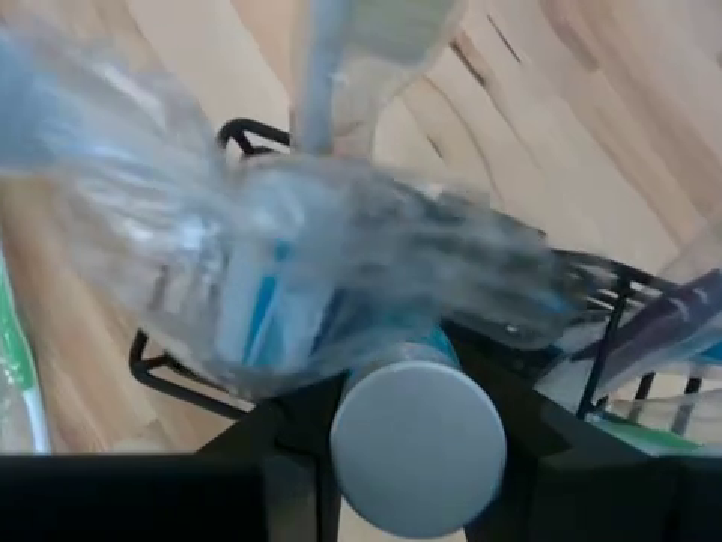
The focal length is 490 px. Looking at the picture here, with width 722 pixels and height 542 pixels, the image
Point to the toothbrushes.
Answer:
(259,307)

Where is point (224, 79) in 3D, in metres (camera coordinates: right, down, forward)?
(-0.065, -0.091, 0.230)

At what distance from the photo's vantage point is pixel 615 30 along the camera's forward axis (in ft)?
0.761

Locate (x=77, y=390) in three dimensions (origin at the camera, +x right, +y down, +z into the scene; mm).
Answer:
(-132, 55, 221)

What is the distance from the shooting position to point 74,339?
8.76 inches

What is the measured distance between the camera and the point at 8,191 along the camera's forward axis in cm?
22.7

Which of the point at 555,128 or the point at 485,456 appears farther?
the point at 555,128

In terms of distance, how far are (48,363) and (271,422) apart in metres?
0.206

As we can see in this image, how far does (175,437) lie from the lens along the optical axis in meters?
0.220

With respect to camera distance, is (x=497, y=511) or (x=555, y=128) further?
(x=555, y=128)

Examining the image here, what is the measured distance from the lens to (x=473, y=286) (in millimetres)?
114

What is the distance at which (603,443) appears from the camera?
6.2 centimetres

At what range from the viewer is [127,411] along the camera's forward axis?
0.724 ft

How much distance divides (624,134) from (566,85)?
0.035 meters

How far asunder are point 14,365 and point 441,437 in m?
0.224

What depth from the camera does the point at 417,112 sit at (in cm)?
23.0

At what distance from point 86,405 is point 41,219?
3.56 inches

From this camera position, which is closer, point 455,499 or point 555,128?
point 455,499
